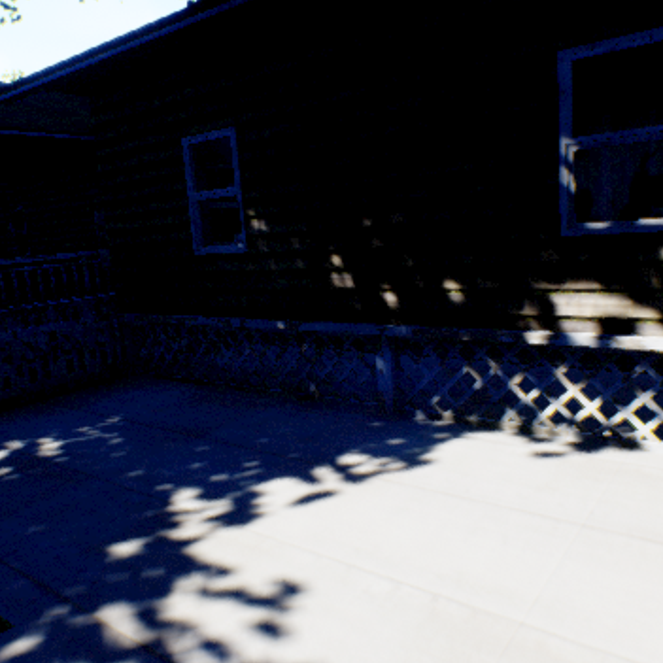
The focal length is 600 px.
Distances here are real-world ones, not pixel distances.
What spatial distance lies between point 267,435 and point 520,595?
358cm

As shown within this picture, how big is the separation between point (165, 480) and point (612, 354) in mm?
4269

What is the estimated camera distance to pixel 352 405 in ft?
24.3

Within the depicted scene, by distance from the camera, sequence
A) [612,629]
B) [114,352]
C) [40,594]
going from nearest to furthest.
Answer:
[612,629] < [40,594] < [114,352]

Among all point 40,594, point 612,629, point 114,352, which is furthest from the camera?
point 114,352

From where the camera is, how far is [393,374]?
22.8ft

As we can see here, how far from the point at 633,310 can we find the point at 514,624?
3.10 m

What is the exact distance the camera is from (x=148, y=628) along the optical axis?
3.52 m

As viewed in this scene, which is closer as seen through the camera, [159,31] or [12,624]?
[12,624]

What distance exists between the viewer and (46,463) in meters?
6.26

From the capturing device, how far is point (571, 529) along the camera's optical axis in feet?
14.0

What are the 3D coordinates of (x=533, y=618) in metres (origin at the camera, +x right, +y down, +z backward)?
(1.11, 1.58, -3.38)

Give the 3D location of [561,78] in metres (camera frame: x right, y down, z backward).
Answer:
(2.00, -2.20, -5.28)

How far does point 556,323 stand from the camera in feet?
18.8

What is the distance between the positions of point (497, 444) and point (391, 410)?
1.44 metres

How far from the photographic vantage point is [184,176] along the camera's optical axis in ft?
27.4

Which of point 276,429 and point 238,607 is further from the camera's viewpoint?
point 276,429

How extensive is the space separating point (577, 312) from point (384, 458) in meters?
2.23

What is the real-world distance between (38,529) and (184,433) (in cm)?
223

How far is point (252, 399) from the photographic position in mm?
8099

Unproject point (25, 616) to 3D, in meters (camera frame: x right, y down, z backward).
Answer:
(-1.89, 1.76, -3.70)

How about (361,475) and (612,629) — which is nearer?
(612,629)

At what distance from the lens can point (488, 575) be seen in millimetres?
3814
